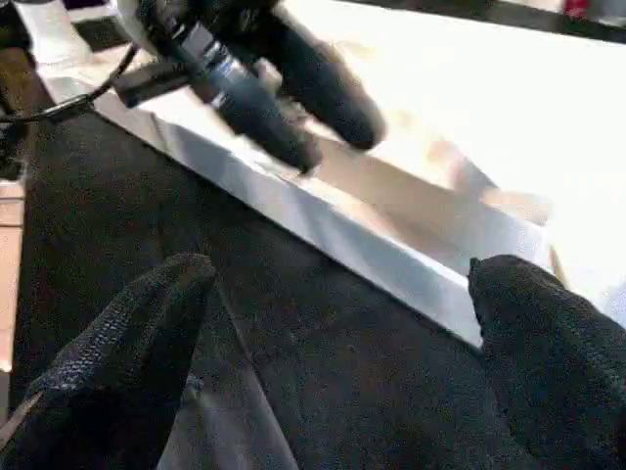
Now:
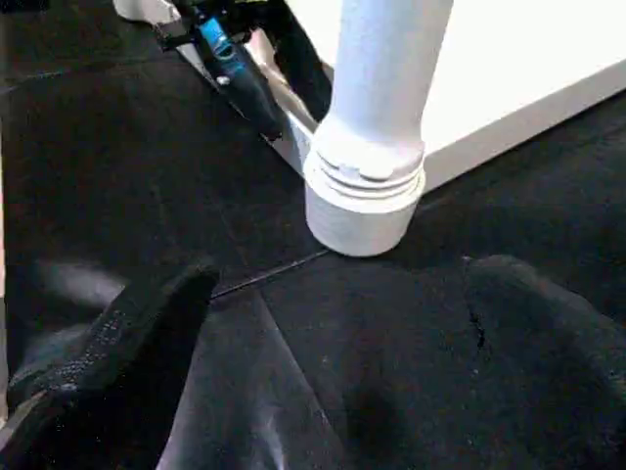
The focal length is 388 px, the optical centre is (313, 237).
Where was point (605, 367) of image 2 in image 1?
on the gripper
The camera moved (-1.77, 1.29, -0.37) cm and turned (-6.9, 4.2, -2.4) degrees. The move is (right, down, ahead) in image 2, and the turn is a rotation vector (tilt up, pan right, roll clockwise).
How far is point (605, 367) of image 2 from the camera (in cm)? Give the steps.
Match in image 1: it moves with the camera, so can't triangulate
Estimated depth ≈ 6.2 cm
